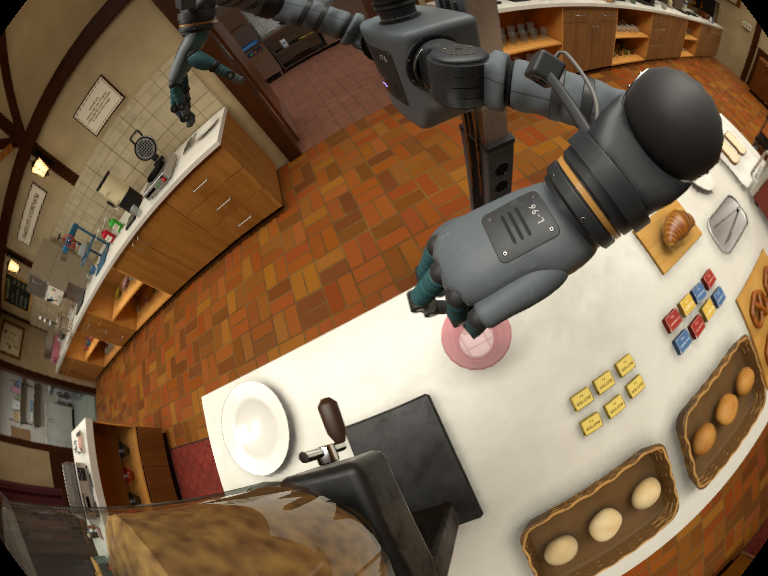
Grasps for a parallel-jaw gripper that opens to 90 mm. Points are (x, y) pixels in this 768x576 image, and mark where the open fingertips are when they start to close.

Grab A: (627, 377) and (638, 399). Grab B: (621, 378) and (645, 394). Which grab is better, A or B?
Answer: A

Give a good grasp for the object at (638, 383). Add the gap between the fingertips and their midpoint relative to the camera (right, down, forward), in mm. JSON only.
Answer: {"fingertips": [[629, 404], [637, 368]], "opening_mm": 68, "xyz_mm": [451, 178, 332]}

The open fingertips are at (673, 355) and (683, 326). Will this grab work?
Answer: Yes

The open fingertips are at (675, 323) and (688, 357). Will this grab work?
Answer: No

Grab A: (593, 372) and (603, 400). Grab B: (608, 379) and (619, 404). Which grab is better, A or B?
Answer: A

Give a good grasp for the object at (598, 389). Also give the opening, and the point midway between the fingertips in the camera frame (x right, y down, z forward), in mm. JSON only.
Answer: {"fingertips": [[597, 369], [609, 395]], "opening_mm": 55, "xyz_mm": [387, 167, 359]}

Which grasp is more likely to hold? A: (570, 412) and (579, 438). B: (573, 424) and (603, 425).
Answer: B

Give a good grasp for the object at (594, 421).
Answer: [[584, 412], [595, 436]]

